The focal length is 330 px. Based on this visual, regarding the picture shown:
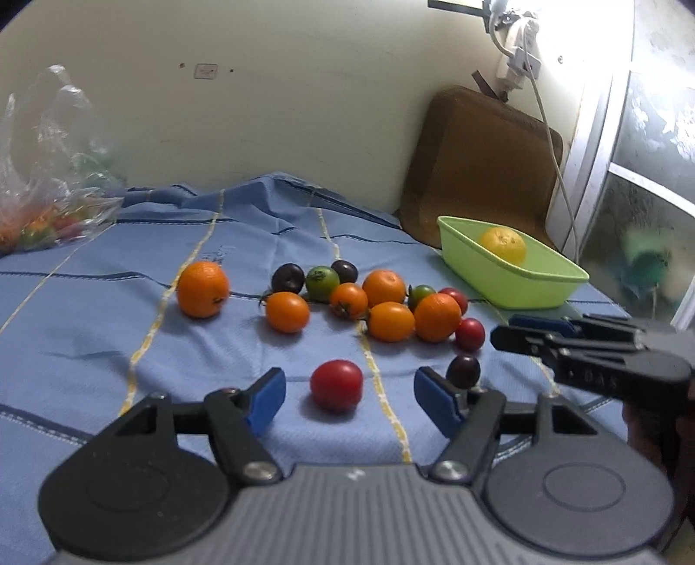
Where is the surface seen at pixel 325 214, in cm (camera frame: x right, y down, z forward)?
(-4.4, -12.2, 46.1)

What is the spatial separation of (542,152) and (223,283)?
2.161ft

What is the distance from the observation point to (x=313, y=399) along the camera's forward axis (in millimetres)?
181

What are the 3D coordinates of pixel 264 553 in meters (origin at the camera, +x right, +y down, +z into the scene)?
(-0.014, 0.040, 0.038)

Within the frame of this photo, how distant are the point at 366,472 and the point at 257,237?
35.0cm

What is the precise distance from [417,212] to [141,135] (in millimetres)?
486

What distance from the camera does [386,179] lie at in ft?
1.735

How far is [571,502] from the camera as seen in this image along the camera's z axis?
4.2 cm

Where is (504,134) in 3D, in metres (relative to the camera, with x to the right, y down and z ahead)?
(0.277, -0.308, 0.503)

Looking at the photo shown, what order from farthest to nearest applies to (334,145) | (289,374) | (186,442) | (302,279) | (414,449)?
(334,145) > (302,279) > (289,374) > (414,449) > (186,442)

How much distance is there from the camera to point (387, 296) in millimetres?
269

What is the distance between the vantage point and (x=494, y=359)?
0.253 m

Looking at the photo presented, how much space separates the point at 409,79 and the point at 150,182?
448 millimetres

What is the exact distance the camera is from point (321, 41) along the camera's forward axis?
369 millimetres

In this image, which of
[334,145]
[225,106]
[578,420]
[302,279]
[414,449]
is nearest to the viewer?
[578,420]

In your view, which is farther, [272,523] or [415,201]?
[415,201]

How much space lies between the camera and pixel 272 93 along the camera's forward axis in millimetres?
400

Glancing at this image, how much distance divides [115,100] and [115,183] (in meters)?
0.142

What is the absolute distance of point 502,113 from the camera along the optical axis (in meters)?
0.478

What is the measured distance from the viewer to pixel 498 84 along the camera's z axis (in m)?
0.465

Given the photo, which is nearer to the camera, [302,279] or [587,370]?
[587,370]

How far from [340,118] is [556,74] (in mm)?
506

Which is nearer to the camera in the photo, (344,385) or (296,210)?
(344,385)
